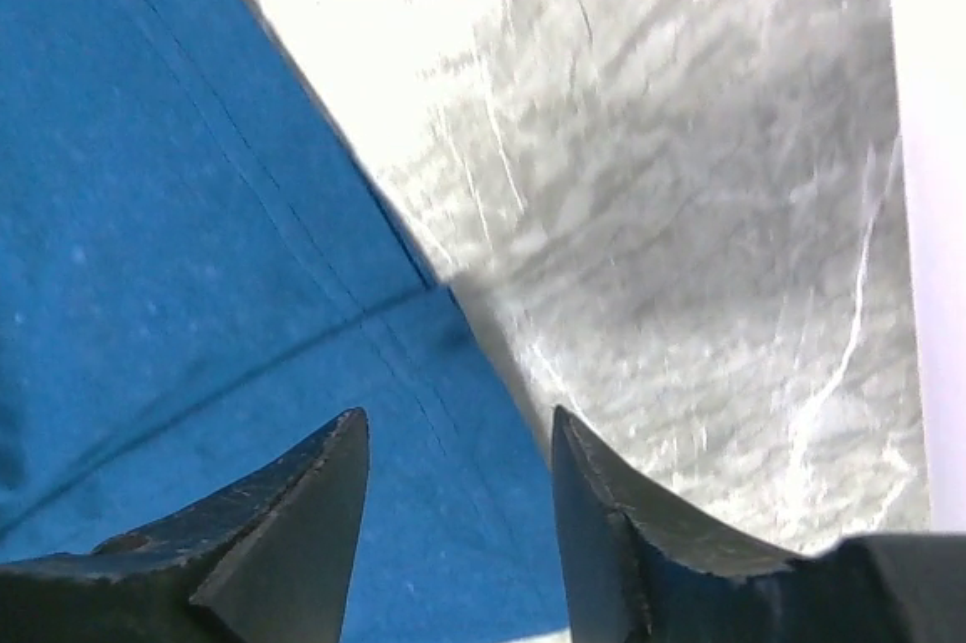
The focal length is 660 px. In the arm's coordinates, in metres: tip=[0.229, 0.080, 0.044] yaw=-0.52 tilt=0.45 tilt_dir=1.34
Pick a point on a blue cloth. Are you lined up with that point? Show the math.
Blue cloth: at (174, 278)
Where the gripper would land: (479, 361)
Gap right in the picture ≈ -0.084 m
Gap up in the picture ≈ 0.021 m
Picture right, in the arm's axes = (cos(yaw), sin(yaw)) = (cos(-0.52), sin(-0.52)) = (0.868, -0.497)
Picture up, in the arm's axes = (-sin(yaw), cos(yaw)) = (0.497, 0.868)
Move = gap right * picture right + gap up * picture up = -0.084 * (0.868, -0.497) + 0.021 * (0.497, 0.868) = (-0.062, 0.060) m
Goal = tip + move = (0.229, 0.080) + (-0.062, 0.060) = (0.167, 0.140) m
Distance to move = sqrt((-0.062)^2 + 0.060^2) = 0.086 m
Lined up (within 0.02 m)? 0.086 >= 0.02, so no
